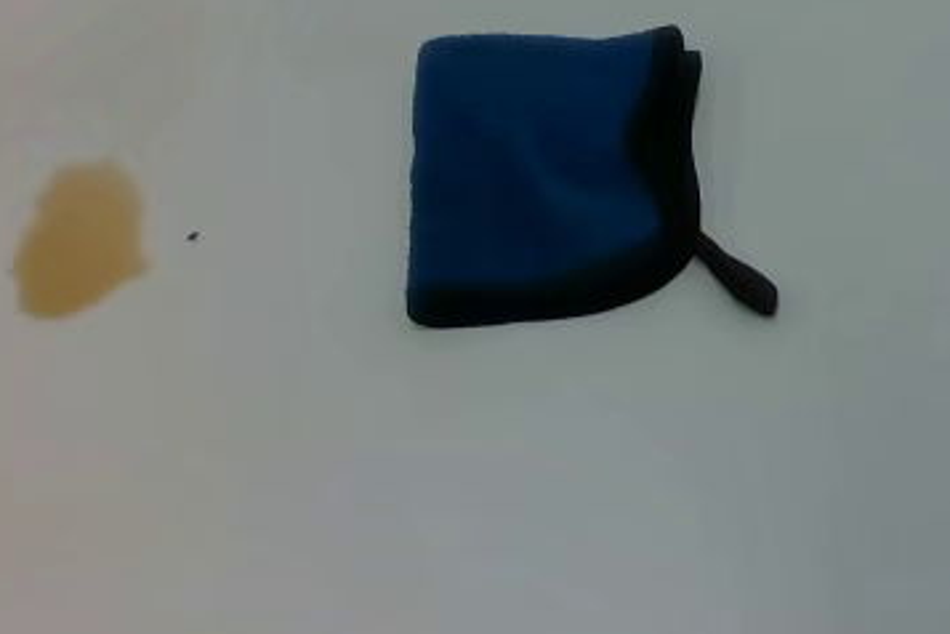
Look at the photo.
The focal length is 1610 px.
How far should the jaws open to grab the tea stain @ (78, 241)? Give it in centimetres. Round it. 5
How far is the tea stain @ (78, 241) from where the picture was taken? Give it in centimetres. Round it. 61
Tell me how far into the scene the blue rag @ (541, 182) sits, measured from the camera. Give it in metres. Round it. 0.60
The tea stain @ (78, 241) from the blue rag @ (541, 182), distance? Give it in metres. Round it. 0.17
